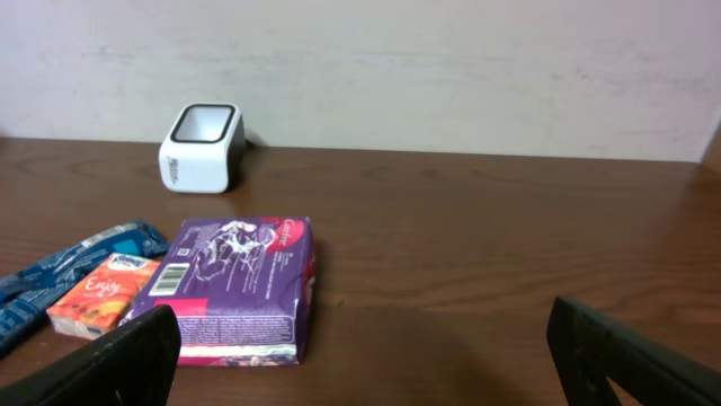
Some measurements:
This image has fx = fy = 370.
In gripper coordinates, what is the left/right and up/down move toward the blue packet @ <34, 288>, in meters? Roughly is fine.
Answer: 0.26 meters left, 0.11 meters down
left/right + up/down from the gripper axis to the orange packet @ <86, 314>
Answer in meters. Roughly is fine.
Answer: 0.20 meters left, 0.12 meters down
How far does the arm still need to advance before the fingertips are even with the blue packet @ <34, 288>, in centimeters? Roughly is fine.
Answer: 16 centimeters
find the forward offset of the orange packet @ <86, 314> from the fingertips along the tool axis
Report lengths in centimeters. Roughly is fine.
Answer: 14 centimeters
